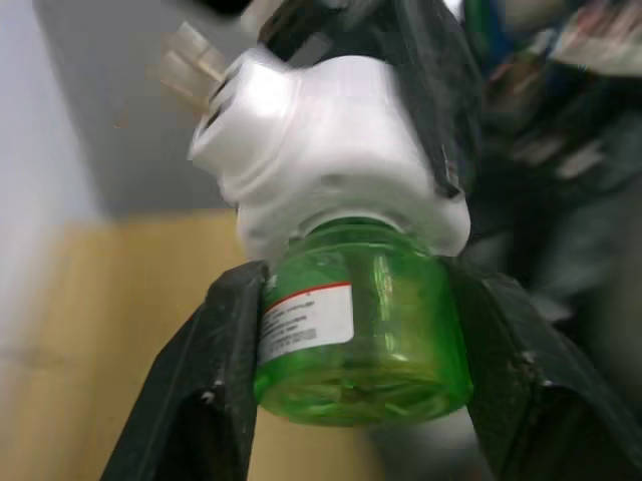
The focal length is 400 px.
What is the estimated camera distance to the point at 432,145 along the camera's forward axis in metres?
0.084

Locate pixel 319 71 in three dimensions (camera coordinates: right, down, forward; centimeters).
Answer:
(0.1, -3.9, 9.4)

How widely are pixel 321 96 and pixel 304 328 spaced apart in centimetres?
5.0

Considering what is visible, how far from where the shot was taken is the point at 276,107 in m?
0.091

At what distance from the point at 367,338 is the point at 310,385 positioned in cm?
1.4

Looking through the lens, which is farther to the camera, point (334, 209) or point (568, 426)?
point (334, 209)

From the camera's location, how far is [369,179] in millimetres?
81

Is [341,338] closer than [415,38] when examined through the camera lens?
Yes

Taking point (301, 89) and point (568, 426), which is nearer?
point (568, 426)

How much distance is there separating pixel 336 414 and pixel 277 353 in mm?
25

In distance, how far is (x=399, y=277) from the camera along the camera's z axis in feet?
0.242

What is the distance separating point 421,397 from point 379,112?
0.058 m

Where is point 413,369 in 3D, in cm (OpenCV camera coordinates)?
(1.7, 2.2, 6.6)

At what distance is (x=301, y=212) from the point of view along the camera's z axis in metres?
0.093

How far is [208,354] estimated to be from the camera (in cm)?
6.2

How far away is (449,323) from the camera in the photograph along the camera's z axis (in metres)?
0.076

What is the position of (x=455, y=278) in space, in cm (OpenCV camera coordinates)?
(2.8, 0.8, 7.9)

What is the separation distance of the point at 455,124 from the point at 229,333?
0.212 ft

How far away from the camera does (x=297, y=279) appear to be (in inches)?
3.00

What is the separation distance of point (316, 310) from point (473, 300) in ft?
0.099

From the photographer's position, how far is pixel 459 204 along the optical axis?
8.9 centimetres
